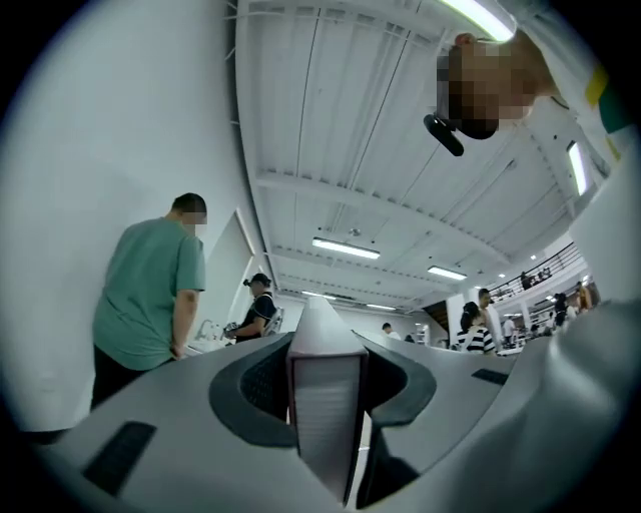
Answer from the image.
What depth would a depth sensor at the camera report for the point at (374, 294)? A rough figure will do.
5.1 metres
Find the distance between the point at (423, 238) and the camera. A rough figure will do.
2.4 metres
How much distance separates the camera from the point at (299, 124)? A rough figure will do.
1.3 metres
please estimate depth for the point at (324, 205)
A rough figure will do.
2.2 metres
